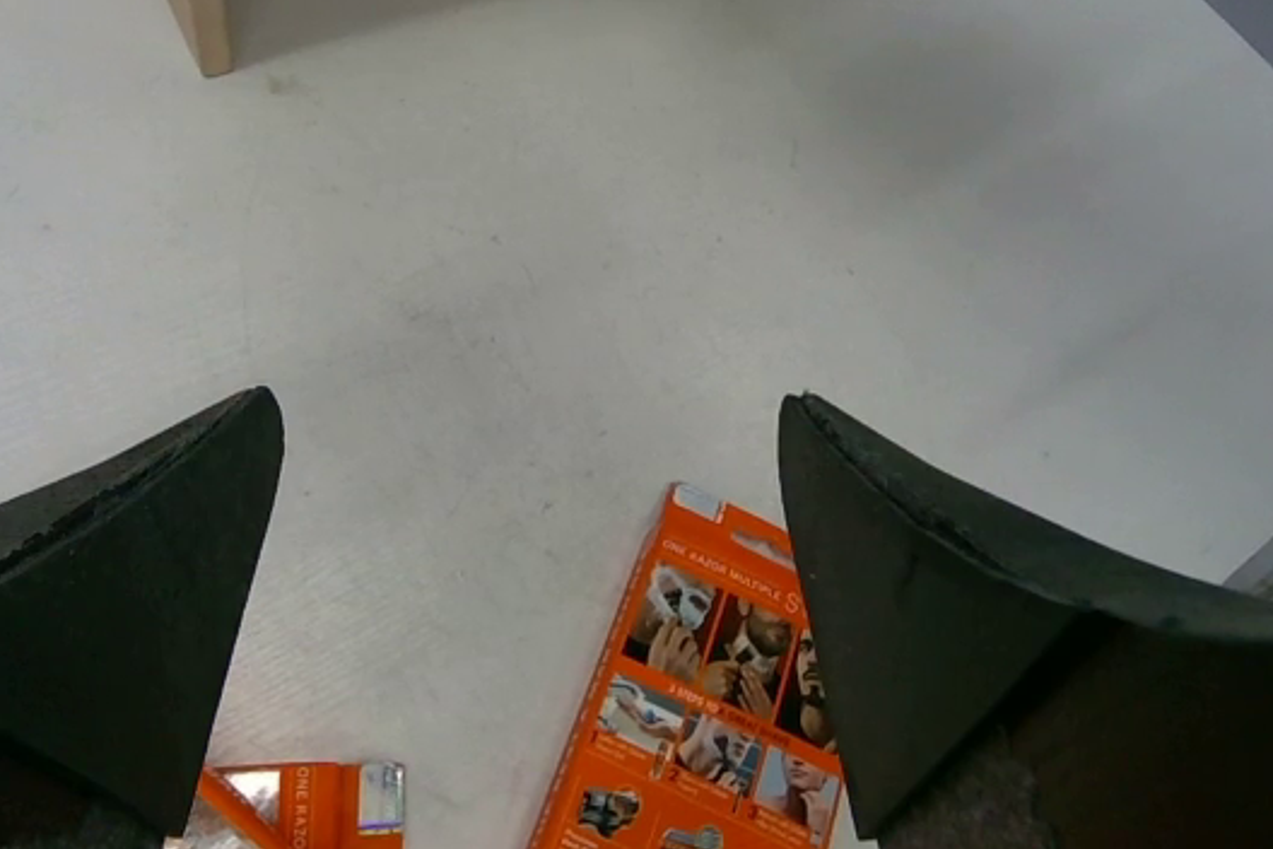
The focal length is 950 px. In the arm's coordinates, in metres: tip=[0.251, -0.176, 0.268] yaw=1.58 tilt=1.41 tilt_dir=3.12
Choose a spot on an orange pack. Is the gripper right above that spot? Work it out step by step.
Orange pack: pixel (700, 760)
Going straight down, the gripper lands at: (420, 662)
Offset right in the image ≈ 0.103 m
Offset up in the image ≈ -0.033 m
Image right, in the arm's axes = (cos(yaw), sin(yaw)) = (cos(1.58), sin(1.58)) = (-0.009, 1.000)
Image up, in the arm's axes = (-sin(yaw), cos(yaw)) = (-1.000, -0.009)
Move = offset right × image right + offset up × image up = 0.103 × (-0.009, 1.000) + (-0.033) × (-1.000, -0.009) = (0.032, 0.103) m
Goal = tip + move = (0.251, -0.176) + (0.032, 0.103) = (0.283, -0.073) m
Length of the move = √(0.032² + 0.103²) = 0.108 m
Lined up (within 0.02 m)? 0.108 ≥ 0.02, so no
